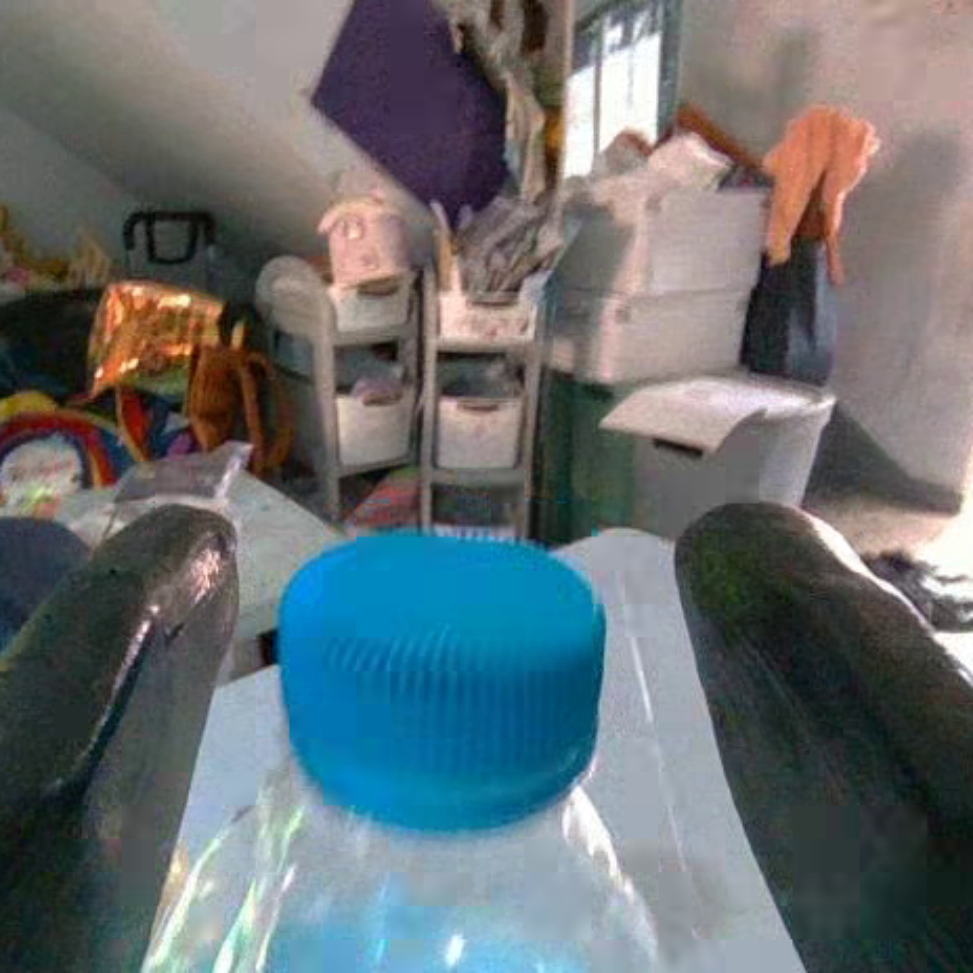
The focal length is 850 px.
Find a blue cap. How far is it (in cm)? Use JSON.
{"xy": [437, 672], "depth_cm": 6.9}
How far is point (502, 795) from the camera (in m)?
0.070
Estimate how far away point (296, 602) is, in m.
0.077
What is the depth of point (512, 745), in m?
0.068
